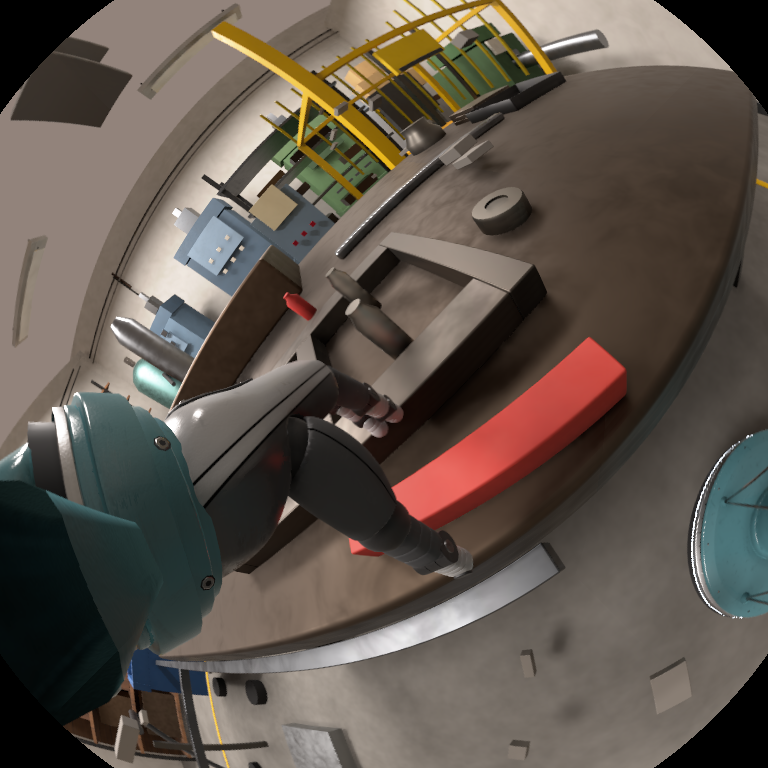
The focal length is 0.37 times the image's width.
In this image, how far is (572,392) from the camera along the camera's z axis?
0.134m

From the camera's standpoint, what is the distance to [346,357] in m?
0.405

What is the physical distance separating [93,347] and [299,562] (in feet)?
36.059

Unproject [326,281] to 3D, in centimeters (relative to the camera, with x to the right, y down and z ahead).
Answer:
(-15.3, -27.3, 71.0)

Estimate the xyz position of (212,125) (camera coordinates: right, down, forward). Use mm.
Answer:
(-4311, -6498, 4007)

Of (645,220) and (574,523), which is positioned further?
(574,523)

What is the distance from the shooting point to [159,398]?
225.60 inches

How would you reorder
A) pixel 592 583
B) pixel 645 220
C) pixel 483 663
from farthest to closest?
1. pixel 483 663
2. pixel 592 583
3. pixel 645 220

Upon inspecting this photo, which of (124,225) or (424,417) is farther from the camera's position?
(124,225)

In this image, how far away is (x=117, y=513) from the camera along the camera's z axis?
0.086 ft

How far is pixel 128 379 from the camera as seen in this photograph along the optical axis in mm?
6789

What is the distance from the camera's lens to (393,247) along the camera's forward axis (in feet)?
1.337

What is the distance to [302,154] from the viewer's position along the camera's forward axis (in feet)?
9.134

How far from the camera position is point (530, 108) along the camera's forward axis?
479mm

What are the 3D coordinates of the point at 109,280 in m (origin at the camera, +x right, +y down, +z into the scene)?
(-7.977, -3.008, 5.043)

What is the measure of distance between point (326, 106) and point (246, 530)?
76.62 inches

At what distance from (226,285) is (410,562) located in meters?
6.565

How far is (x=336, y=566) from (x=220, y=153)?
8.426 metres

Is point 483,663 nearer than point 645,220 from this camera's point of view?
No

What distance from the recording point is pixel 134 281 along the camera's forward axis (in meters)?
5.445

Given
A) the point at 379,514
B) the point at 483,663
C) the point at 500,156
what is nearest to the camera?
the point at 379,514

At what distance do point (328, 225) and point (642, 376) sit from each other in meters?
3.039

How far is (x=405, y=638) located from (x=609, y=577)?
0.799 metres
